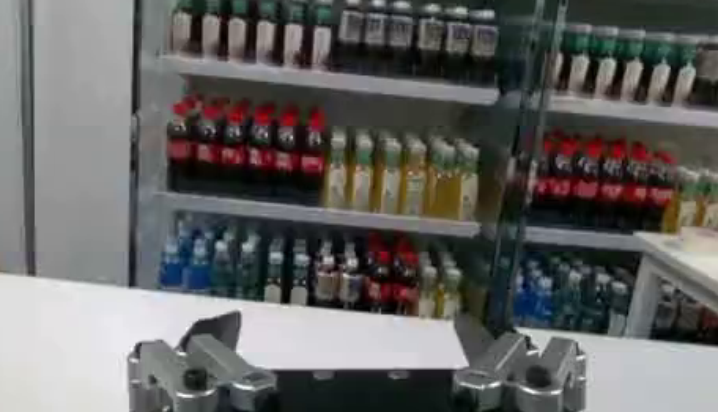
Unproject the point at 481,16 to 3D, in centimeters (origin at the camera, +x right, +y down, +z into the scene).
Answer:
(32.0, -50.3, 139.1)

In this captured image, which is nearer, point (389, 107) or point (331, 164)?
point (331, 164)

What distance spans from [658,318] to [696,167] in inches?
18.01

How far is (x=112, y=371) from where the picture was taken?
0.48 meters

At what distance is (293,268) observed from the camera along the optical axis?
1444 mm

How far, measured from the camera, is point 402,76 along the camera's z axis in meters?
1.39

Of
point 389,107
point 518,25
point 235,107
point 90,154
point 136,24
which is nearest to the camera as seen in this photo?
point 136,24

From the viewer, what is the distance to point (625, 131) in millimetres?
1740

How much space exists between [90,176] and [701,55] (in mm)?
2038

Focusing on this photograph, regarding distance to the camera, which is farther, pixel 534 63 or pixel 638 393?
pixel 534 63

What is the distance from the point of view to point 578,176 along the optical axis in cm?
146.5

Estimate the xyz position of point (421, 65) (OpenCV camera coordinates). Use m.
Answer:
(0.164, -0.379, 1.404)

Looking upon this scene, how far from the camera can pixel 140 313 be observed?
0.59m

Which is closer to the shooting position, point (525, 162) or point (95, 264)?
point (525, 162)

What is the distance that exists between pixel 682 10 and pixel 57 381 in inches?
74.29

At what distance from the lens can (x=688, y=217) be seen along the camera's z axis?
1503 mm

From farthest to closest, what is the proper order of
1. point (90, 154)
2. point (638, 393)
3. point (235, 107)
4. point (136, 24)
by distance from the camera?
point (90, 154) → point (235, 107) → point (136, 24) → point (638, 393)

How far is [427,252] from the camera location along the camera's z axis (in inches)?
63.09

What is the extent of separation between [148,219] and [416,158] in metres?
0.73

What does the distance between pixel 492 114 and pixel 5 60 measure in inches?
68.75

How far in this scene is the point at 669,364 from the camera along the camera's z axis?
653mm

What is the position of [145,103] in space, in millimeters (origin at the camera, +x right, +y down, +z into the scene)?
(-531, -256, 1247)

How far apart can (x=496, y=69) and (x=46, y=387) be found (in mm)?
1278
